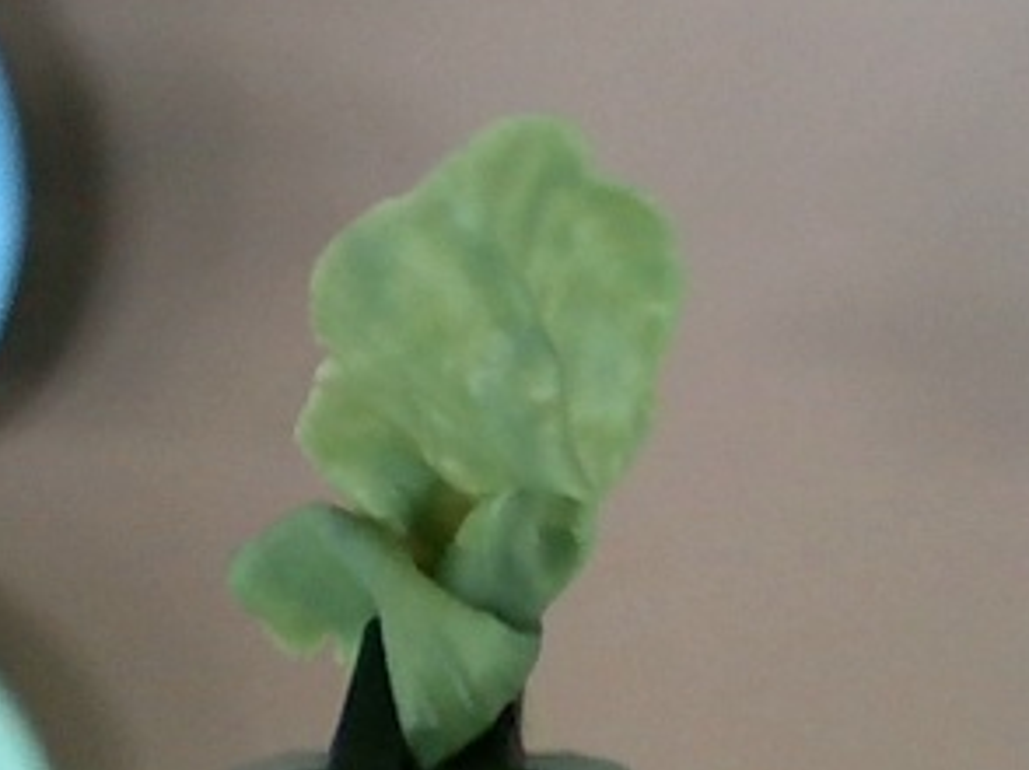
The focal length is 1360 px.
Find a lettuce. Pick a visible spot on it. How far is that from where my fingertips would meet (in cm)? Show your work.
Where the fingertips would meet: at (443, 684), depth: about 16.4 cm
Lettuce: at (498, 306), depth: about 15.1 cm
Ahead = object depth - fingertip depth = 15.1 - 16.4 = -1.3 cm
Right of the fingertips: about 0.7 cm
Down from the fingertips: about -4.7 cm
Distance = sqrt(ahead^2 + right^2 + down^2) = sqrt((-1.3)^2 + 0.7^2 + (-4.7)^2) = 4.9 cm
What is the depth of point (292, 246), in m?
0.361
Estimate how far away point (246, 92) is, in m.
0.349
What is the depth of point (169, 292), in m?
0.365
